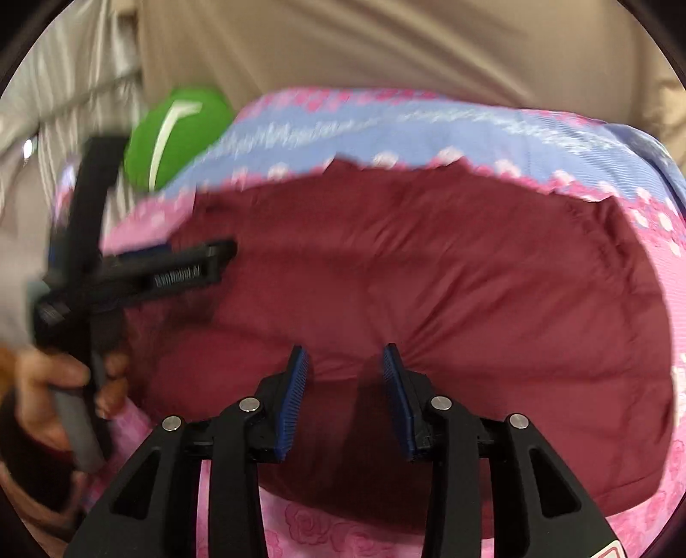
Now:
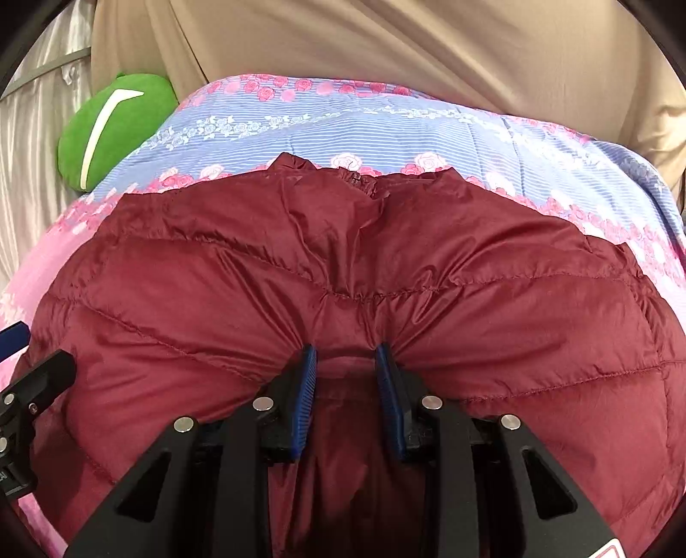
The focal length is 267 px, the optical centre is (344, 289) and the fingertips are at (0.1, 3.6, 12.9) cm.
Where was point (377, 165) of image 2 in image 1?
[409, 161]
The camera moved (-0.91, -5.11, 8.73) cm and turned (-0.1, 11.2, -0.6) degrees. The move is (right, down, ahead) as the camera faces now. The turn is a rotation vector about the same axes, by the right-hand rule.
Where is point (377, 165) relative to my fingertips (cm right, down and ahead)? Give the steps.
Match in image 1: (409, 161)
Lens distortion: too large to triangulate
Depth: about 30.2 cm
Right of the camera: about 4.1 cm
Down from the camera: about -15.4 cm
Offset = (right, down, depth) - fingertips = (4.1, -15.4, 30.2) - (0.1, 3.6, 12.9) = (4.0, -19.0, 17.3) cm
Would the fingertips close on that exact spot? no
